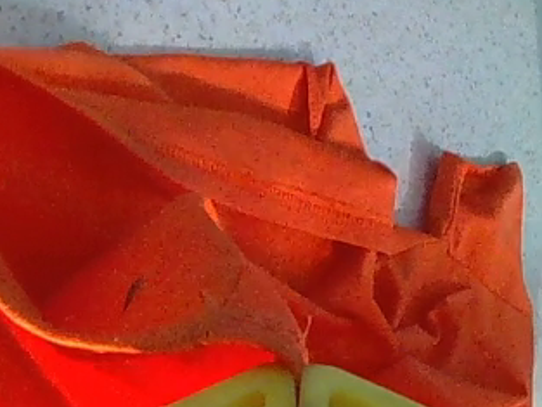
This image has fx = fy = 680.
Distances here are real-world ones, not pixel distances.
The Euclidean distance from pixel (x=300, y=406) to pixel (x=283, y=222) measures 25.2 cm.
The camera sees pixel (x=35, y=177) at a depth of 23.0 cm.
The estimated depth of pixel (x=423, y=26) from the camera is 47.8 cm.
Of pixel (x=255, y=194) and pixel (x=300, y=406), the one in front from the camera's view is pixel (x=300, y=406).
